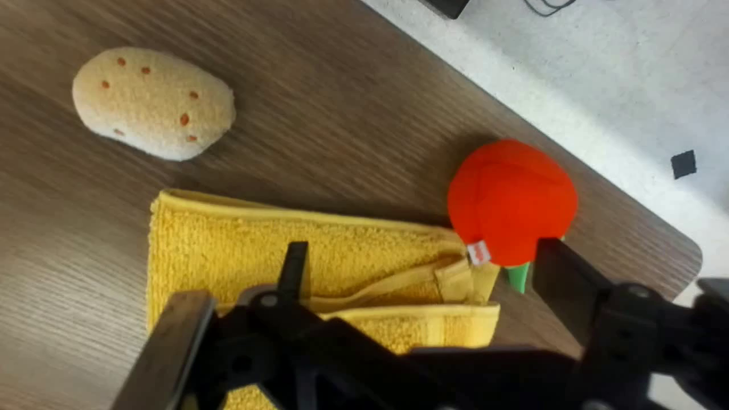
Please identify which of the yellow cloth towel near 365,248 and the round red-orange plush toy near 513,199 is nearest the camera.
The round red-orange plush toy

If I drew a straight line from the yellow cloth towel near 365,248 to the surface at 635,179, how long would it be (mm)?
1006 mm

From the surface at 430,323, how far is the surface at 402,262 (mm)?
33 mm

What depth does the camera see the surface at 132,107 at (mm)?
161 mm

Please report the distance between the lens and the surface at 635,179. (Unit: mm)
981 mm

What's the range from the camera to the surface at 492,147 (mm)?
186 mm

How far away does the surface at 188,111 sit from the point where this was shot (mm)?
165 mm

